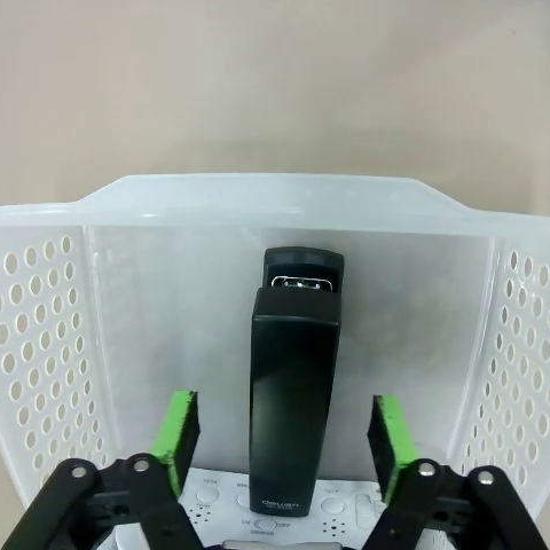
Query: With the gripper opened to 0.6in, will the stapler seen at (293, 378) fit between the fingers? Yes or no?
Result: No.
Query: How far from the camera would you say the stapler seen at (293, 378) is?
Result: Estimated at 14.5cm.
